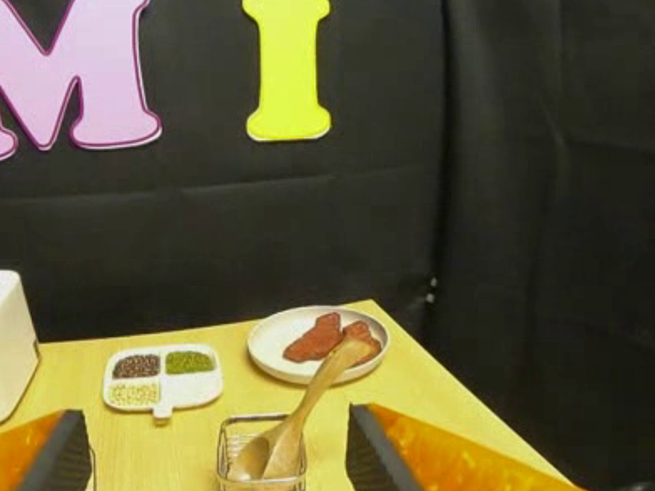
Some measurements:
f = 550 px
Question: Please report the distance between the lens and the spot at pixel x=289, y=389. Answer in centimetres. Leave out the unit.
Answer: 68.1

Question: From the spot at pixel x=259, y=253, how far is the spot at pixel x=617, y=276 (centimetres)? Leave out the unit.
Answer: 67.7

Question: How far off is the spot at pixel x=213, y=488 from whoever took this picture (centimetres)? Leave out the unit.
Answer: 49.5

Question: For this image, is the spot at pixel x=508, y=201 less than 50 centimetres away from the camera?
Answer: nope

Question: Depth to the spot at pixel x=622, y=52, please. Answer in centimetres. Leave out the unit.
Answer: 79.4

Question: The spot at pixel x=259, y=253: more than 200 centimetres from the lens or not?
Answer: nope

